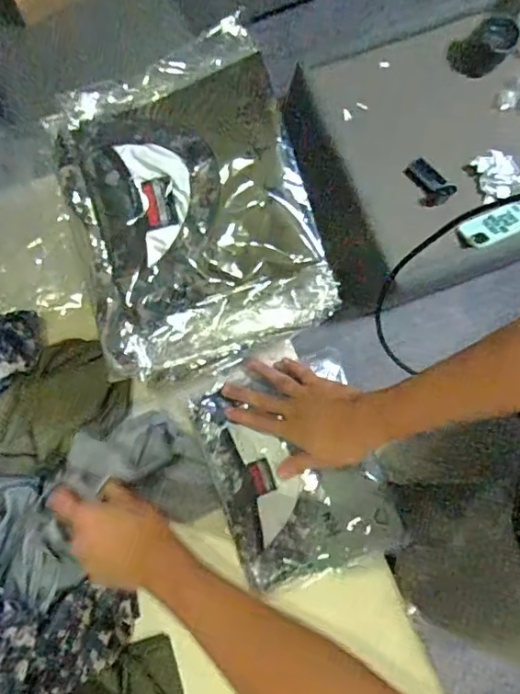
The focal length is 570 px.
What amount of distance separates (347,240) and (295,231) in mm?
876

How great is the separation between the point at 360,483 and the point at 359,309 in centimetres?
78.6

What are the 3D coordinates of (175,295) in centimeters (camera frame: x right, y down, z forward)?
(-7.1, -4.3, 47.3)

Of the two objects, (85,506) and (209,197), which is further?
(85,506)

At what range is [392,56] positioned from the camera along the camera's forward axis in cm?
129.2

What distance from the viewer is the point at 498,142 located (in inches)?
50.49

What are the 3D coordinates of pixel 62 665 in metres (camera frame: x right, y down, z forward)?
(-0.202, 0.325, 0.575)

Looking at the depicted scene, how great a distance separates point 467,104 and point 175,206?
3.448ft

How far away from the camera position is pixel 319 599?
25.94 inches

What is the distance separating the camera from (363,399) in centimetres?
61.1

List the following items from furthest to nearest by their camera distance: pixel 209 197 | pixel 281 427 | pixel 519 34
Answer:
pixel 519 34 > pixel 281 427 > pixel 209 197

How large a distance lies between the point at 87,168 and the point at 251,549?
44.4cm

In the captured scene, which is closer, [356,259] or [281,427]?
[281,427]

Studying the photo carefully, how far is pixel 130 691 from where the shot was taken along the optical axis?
620mm

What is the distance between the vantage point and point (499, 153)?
124.8 cm

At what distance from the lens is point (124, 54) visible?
1.126 metres

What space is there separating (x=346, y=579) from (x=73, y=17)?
1067 mm

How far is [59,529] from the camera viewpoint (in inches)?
22.45

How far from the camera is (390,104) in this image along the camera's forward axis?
1.282m

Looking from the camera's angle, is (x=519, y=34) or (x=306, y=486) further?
(x=519, y=34)

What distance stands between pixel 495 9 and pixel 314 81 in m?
0.416

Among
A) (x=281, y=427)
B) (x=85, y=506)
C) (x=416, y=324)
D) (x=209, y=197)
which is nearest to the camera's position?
(x=209, y=197)

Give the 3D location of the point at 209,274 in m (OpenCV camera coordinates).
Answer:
(-0.043, -0.060, 0.470)
